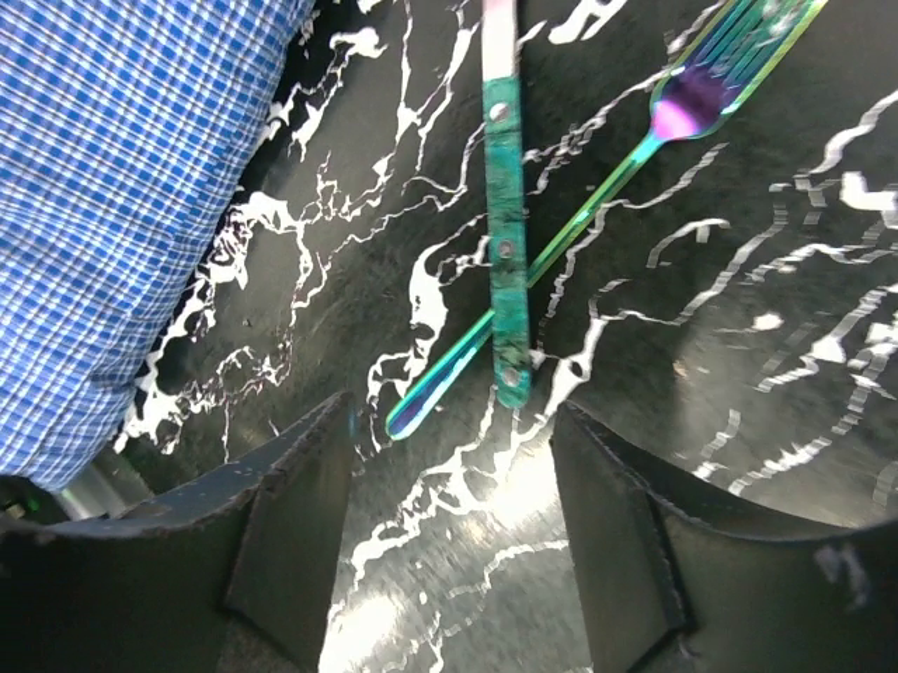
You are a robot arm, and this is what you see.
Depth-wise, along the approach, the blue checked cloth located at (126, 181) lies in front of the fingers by 9.6 cm.
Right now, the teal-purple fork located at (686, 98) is 13.1 cm from the gripper tips.
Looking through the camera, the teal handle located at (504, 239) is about 19.4 cm away.
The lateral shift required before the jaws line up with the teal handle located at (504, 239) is 2.0 cm to the right.
